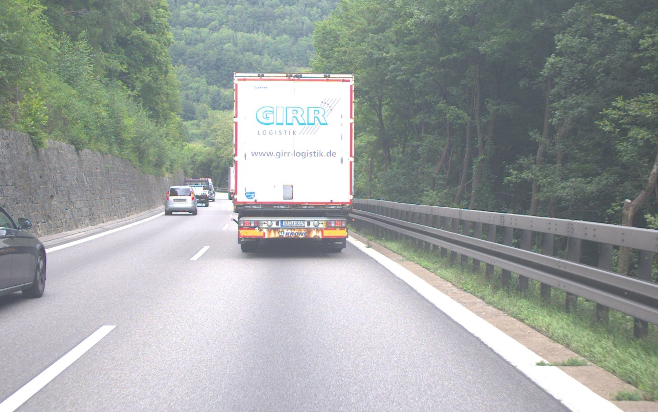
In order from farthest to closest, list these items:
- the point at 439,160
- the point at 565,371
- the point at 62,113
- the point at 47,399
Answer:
the point at 439,160
the point at 62,113
the point at 565,371
the point at 47,399

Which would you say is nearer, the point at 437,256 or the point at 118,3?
the point at 437,256

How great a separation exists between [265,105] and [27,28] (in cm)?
1072

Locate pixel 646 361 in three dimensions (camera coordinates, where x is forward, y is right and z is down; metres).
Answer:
(9.89, 2.69, 1.33)

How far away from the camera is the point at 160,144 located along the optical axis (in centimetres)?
7680

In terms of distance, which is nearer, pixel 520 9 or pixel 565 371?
pixel 565 371

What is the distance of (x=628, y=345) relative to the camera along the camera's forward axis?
10808 mm

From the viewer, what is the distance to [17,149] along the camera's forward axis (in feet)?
105

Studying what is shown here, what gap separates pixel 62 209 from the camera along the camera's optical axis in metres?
36.1

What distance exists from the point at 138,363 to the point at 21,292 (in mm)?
4379

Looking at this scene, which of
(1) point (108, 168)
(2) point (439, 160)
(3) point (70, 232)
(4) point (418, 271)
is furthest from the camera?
(2) point (439, 160)

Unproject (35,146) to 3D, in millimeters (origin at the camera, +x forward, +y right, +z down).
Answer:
(34634, -8588, -1628)

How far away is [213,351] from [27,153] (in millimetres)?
23398

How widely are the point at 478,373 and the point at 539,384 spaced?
67cm

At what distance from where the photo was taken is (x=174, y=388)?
9.20 meters

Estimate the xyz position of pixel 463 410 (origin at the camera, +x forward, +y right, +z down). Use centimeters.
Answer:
(835, 97, 147)

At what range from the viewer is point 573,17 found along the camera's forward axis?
93.3ft

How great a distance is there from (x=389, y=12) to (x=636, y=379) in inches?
2100

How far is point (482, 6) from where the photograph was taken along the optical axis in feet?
121

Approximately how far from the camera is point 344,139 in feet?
79.5

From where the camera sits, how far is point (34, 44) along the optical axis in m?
31.6

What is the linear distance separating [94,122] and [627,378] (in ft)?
136

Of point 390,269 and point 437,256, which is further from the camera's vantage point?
point 437,256
